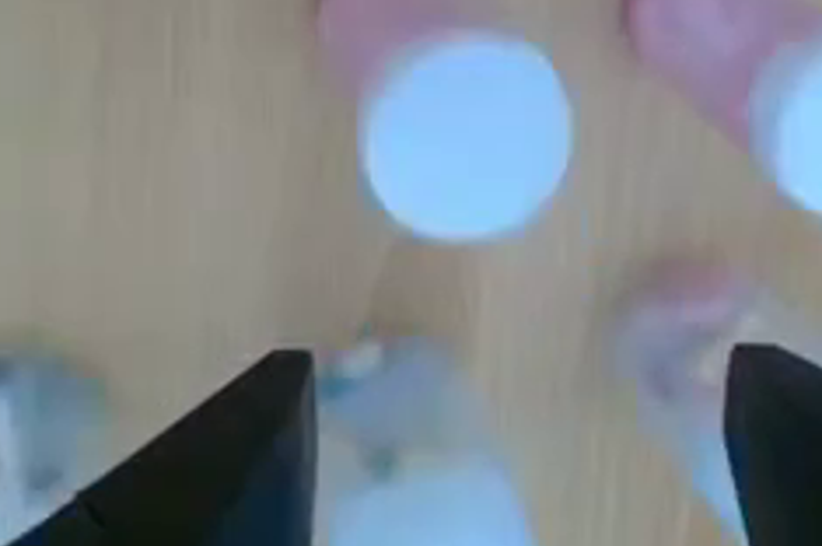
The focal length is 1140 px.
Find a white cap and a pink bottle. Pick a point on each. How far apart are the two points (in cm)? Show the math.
White cap: pixel (463, 117), depth ≈ 13.6 cm
Pink bottle: pixel (820, 85), depth ≈ 14.3 cm
Offset across the image ≈ 4.6 cm
Depth offset = 14.3 - 13.6 = 0.7 cm
Total distance = √(offset across the image² + depth offset²) = √(4.6² + 0.7²) = 4.7 cm
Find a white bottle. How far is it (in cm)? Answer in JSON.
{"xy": [431, 544], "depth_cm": 16.6}
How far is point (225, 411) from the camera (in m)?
0.09
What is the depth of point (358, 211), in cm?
20.7
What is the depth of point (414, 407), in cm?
20.3
